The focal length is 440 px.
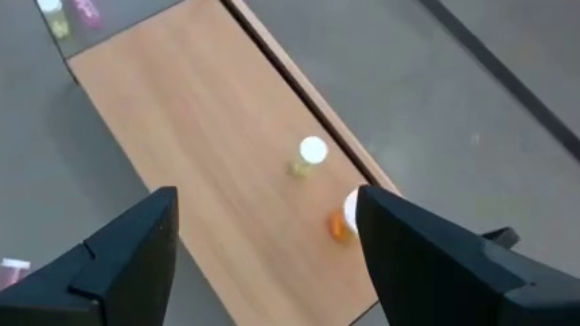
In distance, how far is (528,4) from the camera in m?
1.775

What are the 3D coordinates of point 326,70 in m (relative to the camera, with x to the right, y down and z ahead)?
(0.121, -0.318, 1.525)

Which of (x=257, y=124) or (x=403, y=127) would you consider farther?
(x=403, y=127)

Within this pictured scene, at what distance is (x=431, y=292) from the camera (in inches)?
3.14

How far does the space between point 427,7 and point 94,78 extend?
151.2cm

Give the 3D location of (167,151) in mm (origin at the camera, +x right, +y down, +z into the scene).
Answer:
(-130, -12, 454)

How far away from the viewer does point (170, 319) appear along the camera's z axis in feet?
1.456

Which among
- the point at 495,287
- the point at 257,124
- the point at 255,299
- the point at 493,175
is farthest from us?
the point at 493,175

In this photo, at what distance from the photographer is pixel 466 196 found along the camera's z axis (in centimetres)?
145.8

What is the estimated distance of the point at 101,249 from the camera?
71 mm

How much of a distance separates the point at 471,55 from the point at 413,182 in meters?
0.562

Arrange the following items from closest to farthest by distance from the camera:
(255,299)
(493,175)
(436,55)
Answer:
(255,299), (493,175), (436,55)

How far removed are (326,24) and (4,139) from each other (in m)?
1.299

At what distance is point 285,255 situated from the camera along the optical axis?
442mm

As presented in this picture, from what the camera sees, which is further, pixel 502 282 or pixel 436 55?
pixel 436 55

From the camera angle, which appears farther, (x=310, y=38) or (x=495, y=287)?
(x=310, y=38)

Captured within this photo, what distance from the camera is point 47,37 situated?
0.519 metres

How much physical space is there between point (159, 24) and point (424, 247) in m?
0.490

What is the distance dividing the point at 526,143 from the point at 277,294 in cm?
139.6

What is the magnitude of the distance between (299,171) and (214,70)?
0.505 feet

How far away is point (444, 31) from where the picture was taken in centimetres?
166.7

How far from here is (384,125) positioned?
149.2cm

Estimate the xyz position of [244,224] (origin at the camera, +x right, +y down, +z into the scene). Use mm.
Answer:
(-47, 61, 445)
